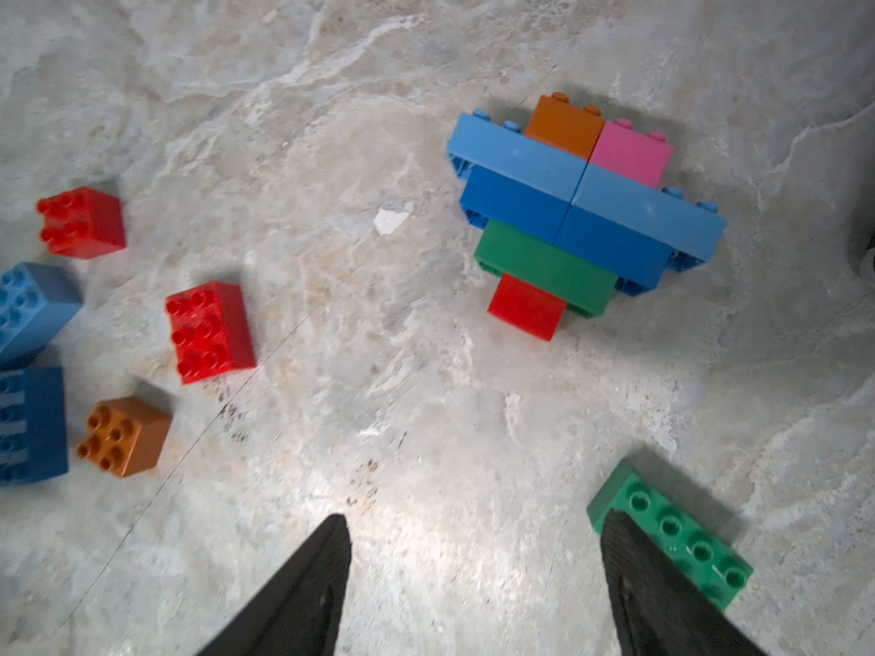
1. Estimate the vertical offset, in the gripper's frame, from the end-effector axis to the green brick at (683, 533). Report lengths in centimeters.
You'd move 6.4 cm down.
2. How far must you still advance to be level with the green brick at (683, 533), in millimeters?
47 mm from the fingertips.
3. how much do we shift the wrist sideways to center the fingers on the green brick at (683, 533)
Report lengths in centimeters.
Something like 9.7 cm right.
